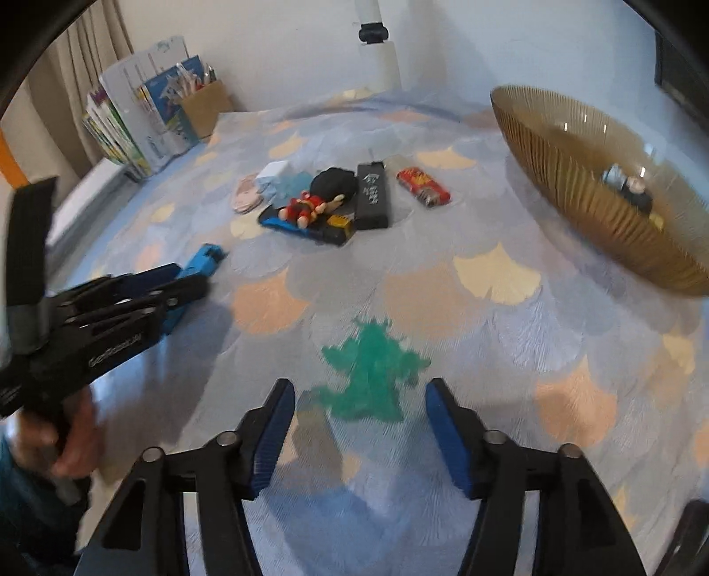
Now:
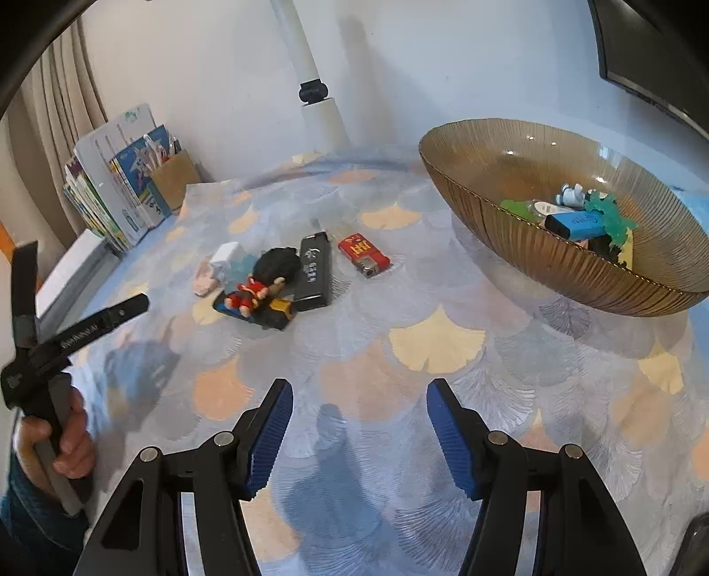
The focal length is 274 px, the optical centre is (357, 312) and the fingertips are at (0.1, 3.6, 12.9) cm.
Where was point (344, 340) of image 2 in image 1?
[406, 262]
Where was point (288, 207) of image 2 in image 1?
[343, 134]
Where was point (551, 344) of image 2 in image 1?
[595, 298]
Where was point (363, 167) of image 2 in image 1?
[416, 111]
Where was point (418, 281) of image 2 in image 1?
[478, 218]
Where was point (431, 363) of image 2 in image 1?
[493, 293]
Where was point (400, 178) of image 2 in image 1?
[453, 127]
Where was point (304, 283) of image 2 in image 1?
[365, 204]
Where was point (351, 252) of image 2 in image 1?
[411, 182]
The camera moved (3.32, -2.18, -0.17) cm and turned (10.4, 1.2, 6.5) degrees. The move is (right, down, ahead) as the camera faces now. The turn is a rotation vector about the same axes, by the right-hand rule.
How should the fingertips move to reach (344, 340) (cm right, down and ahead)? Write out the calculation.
Match in image 1: (406, 262)
Lens distortion: small
With the camera's turn undone = (406, 262) rotated by (-10.4, -1.2, -6.5) degrees = (396, 307)
Shift in x = 396 - 344 = 52 px
Pixels from centre = 396 - 357 = 39 px
Depth = (focal length * move right - pixels from centre * move ahead) / shift = (274 * 3.32 - 39 * (-0.17)) / 52 = (909.68 - (-6.63)) / 52 = 916.31 / 52 = 17.6 cm
Right of the camera = (x - centre x) * depth / focal length = (344 - 357) * 17.6 / 274 = -0.8 cm
Down from the camera = (y - centre y) * depth / focal length = (340 - 312) * 17.6 / 274 = 1.8 cm
Offset = (right, down, depth) - fingertips = (-0.8, 1.8, 17.6) - (0.1, 3.6, 12.9) = (-0.9, -1.8, 4.7) cm
Is that point where the fingertips would close? no
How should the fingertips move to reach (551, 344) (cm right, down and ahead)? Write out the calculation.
Match in image 1: (595, 298)
Lens distortion: too large to triangulate
Estimated depth: about 13.0 cm
Right of the camera: about 11.3 cm
Down from the camera: about 1.9 cm
Offset = (right, down, depth) - fingertips = (11.3, 1.9, 13.0) - (0.1, 3.6, 12.9) = (11.2, -1.7, 0.1) cm
Is that point where the fingertips would close? no
